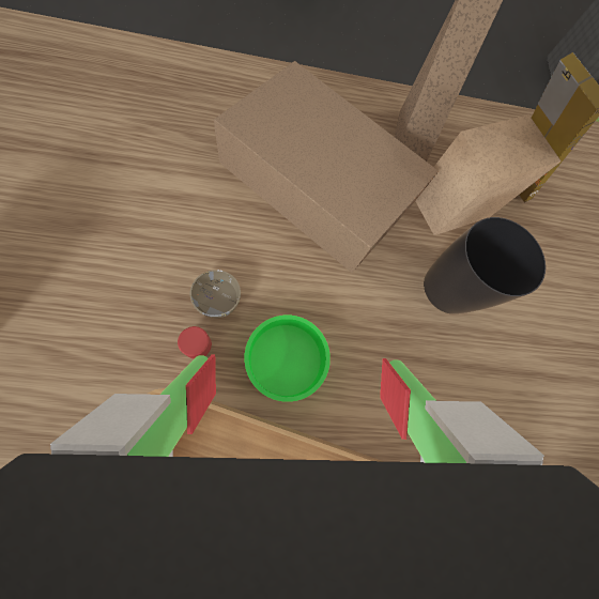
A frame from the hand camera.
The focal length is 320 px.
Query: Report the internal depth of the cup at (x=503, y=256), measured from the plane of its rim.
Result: Roughly 8.5 cm
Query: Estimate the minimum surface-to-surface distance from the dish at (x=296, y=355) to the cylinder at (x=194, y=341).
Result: Roughly 3.5 cm
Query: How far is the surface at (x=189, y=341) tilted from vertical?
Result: Roughly 90 deg
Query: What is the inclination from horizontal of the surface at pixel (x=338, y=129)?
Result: Roughly 0 deg
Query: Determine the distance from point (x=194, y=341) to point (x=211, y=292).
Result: Roughly 6.2 cm
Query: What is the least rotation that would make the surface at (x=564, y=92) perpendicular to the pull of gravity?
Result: Roughly 59 deg
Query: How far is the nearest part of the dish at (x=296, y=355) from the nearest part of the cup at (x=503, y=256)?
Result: Roughly 13.4 cm
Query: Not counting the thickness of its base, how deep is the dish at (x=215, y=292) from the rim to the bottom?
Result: Roughly 1.5 cm
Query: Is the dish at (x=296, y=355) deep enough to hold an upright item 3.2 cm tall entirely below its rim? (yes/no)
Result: No
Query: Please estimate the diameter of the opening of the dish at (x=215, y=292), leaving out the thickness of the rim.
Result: Roughly 4.7 cm
